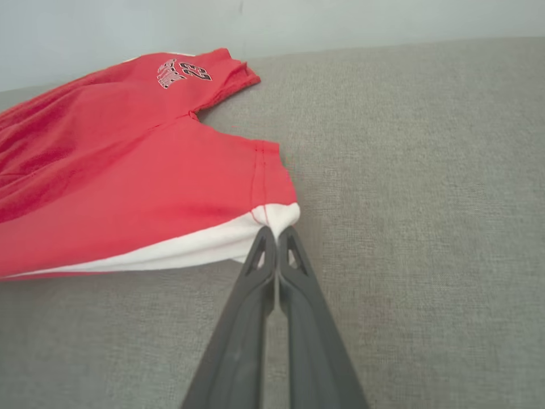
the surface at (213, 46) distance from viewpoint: 0.506 metres
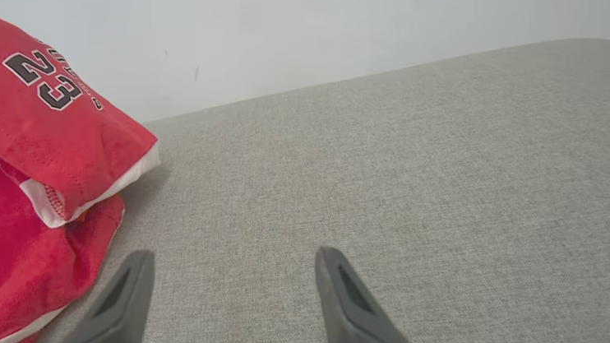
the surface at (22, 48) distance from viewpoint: 0.220 metres
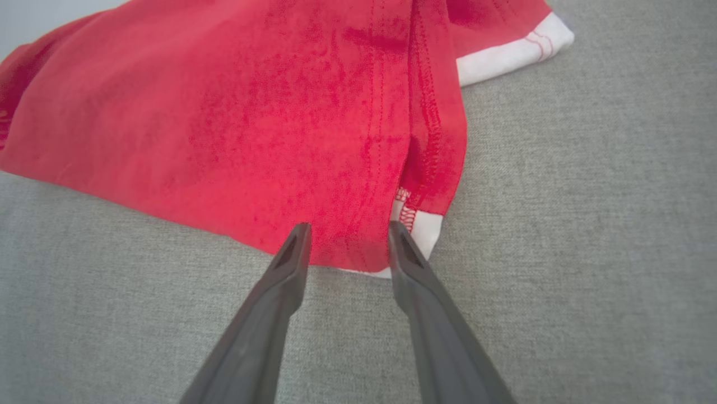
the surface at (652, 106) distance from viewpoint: 0.117 metres
